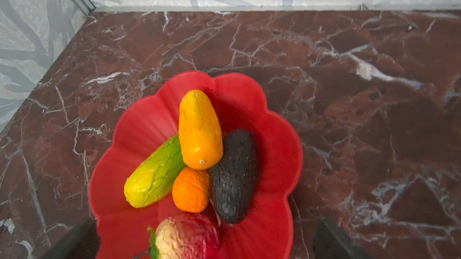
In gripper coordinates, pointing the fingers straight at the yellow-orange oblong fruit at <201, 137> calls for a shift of 0.001 meters right and 0.053 meters down.
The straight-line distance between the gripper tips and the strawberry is 0.152 meters.
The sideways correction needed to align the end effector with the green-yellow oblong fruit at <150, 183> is 0.059 meters left.
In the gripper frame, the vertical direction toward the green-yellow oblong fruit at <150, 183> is down.
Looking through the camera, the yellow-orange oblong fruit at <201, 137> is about 0.235 meters away.
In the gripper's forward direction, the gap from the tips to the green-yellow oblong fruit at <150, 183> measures 0.141 meters.
